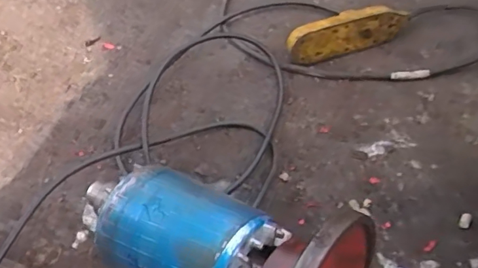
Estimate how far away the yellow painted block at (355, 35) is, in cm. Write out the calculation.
Edges: (287, 49), (409, 14)
Physical size ≈ 19.7 cm
Size in pixels = √((409 - 287)² + (49 - 14)²) = 127 px
Focal length ≈ 490 px
Depth = focal length × physical size / size in pixels = 490 × 19.7 / 127 = 76.0 cm
